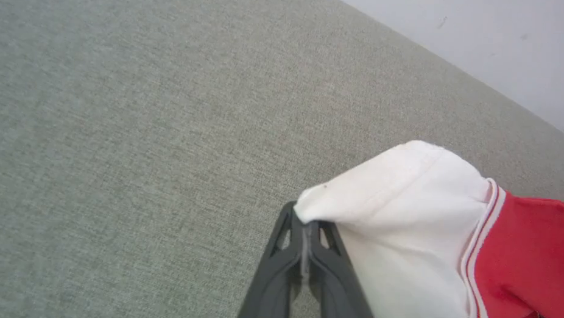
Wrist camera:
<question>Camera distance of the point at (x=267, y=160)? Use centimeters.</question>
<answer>19.5 centimeters.</answer>
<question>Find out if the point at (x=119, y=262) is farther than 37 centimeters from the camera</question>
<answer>No.</answer>
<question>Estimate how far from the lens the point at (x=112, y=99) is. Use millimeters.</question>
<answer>189 millimeters.</answer>
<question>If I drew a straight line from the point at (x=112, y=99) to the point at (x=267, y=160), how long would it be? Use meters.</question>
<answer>0.097 meters.</answer>
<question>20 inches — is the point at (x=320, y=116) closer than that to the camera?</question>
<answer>Yes.</answer>
